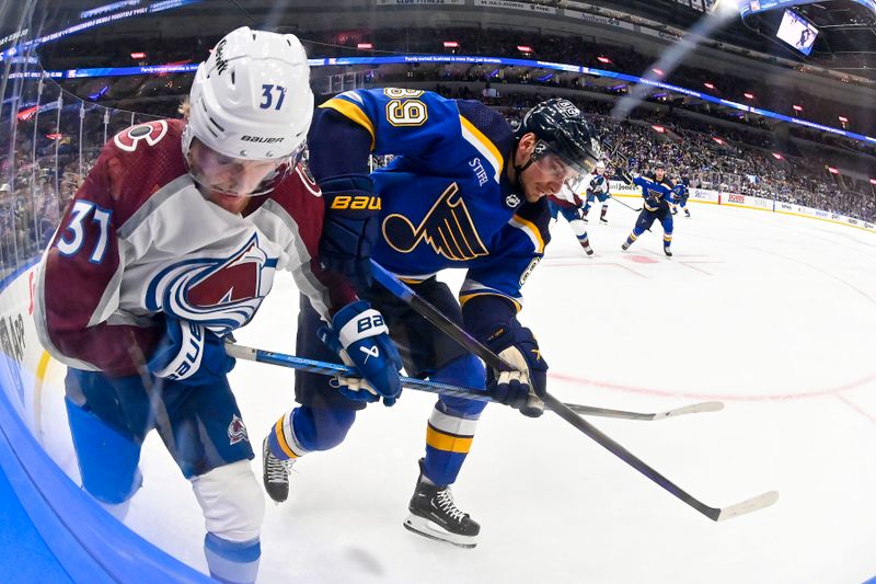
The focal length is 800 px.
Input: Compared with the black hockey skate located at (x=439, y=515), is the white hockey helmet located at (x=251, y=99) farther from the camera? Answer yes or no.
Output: No
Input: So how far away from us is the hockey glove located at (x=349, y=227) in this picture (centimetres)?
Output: It's roughly 193 centimetres from the lens.
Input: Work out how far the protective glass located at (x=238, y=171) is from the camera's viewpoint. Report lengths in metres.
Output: It's 1.53 metres away.
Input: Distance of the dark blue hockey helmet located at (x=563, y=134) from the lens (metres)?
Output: Approximately 2.19 metres.
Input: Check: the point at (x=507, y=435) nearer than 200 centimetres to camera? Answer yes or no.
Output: No
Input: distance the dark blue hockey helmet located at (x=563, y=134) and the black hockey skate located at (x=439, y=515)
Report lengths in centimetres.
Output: 113 centimetres
